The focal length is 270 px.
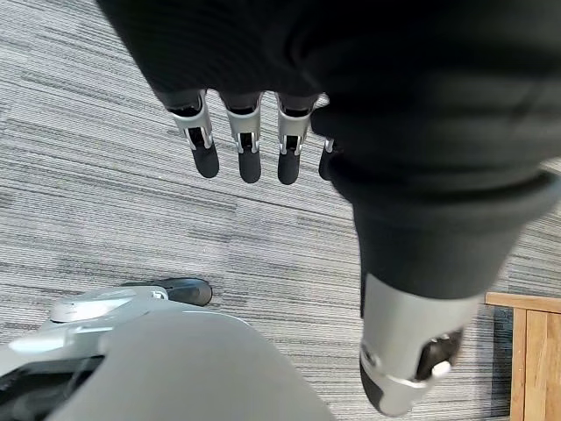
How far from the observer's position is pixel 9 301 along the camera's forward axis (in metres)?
0.464

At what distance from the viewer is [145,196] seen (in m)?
0.531

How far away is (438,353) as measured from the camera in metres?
0.073

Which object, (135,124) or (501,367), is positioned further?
(501,367)

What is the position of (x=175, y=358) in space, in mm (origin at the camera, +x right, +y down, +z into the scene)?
(-49, 59, 123)

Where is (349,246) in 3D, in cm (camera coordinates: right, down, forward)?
(14.7, 4.6, 64.3)

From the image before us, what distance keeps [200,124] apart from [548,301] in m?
0.912

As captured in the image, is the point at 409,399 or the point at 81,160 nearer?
the point at 409,399

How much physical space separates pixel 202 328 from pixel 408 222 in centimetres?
12.4

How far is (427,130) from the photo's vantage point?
0.160 ft

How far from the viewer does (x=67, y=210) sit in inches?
19.51

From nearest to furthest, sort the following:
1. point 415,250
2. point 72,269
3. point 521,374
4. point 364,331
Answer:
point 415,250 → point 364,331 → point 72,269 → point 521,374

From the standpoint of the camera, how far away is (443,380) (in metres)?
0.696

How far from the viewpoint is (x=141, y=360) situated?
0.401ft

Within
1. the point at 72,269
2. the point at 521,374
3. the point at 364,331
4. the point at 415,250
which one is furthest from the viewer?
the point at 521,374

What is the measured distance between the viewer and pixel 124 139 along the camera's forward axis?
52.8 cm

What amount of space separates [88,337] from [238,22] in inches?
8.11

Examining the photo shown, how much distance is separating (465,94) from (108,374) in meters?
0.151

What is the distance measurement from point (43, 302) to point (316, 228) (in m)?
0.525

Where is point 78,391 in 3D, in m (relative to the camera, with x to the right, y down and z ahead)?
(-0.085, 0.067, 0.112)

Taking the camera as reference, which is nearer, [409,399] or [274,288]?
[409,399]

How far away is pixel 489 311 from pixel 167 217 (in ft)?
2.850

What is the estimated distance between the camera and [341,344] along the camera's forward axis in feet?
2.025
